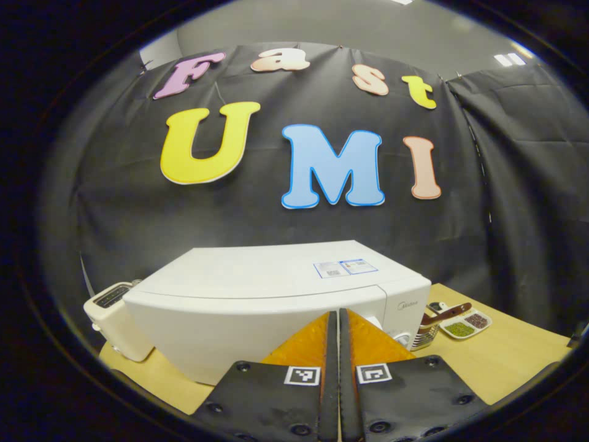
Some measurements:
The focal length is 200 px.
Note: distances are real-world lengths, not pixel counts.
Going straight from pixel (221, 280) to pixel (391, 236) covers 0.598 m.
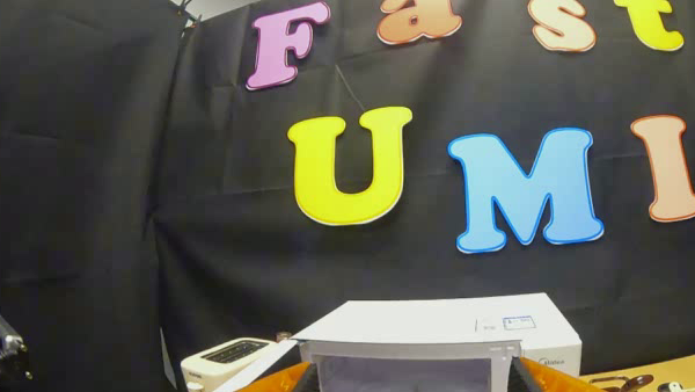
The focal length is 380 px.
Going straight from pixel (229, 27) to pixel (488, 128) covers 0.960 m.
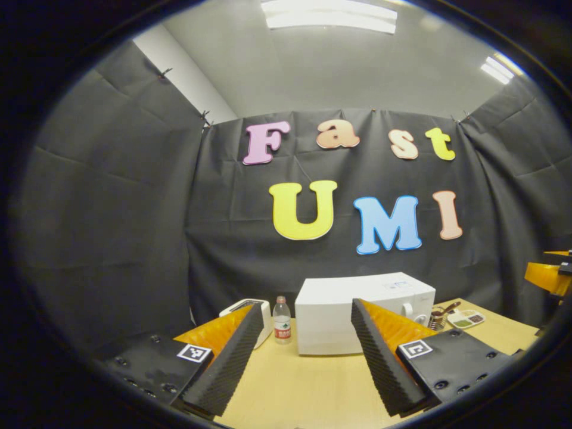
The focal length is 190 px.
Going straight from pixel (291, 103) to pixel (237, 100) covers 0.831 m.
